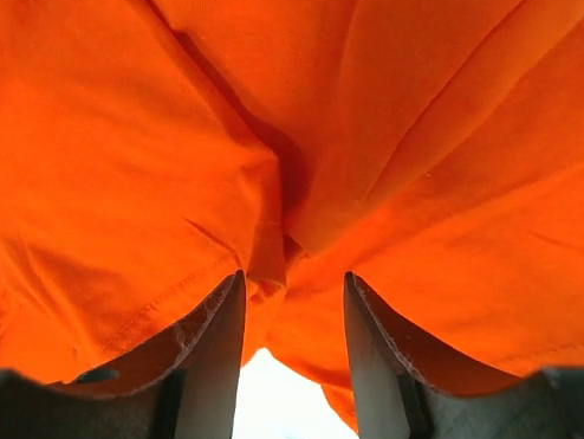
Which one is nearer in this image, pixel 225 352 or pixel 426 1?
pixel 225 352

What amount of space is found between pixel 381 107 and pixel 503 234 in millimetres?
67

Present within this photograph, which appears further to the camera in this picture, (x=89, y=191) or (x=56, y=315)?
(x=56, y=315)

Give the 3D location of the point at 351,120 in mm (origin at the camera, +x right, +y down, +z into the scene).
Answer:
(20, -33, 151)

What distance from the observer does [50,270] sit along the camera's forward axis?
8.66 inches

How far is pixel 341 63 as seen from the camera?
0.148m

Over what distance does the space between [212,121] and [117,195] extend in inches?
2.38

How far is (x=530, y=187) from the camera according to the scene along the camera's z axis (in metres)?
0.153

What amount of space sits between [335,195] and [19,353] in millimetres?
226

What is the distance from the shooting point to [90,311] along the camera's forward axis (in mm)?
227

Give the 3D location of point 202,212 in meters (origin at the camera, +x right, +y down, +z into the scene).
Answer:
(-0.037, -0.003, 0.193)

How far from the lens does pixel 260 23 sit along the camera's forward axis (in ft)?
0.487

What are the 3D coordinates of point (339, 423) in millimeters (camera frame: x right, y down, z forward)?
(27, 114, 258)

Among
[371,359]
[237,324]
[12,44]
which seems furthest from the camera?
[12,44]

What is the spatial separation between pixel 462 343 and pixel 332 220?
88 millimetres

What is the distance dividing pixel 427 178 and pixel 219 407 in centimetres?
10.5

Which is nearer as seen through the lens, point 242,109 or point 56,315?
point 242,109

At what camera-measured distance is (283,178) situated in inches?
6.86

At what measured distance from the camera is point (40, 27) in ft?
0.548

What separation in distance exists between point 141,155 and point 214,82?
1.76 inches

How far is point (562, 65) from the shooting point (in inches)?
5.17

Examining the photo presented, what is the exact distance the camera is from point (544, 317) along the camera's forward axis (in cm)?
18.0

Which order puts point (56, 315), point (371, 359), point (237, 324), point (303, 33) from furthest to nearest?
point (56, 315), point (303, 33), point (237, 324), point (371, 359)
